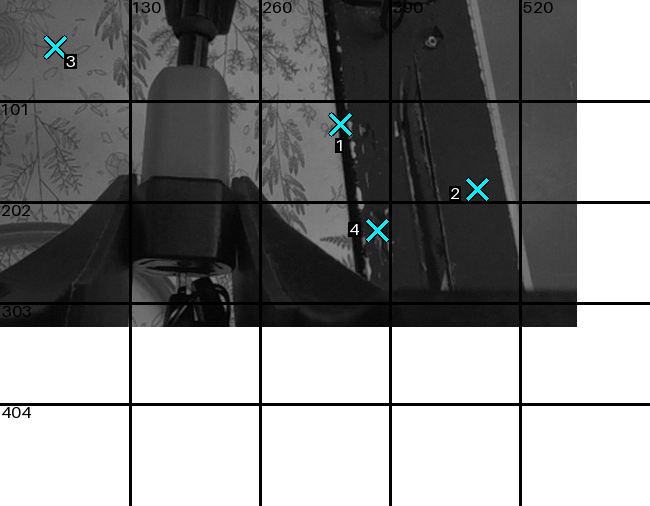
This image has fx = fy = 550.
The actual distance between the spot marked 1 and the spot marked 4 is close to 7.7 centimetres.
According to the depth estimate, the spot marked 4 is 39.3 centimetres from the camera.
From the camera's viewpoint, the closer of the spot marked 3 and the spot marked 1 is the spot marked 3.
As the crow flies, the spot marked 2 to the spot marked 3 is 31.3 centimetres.
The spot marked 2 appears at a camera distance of 42.5 centimetres.
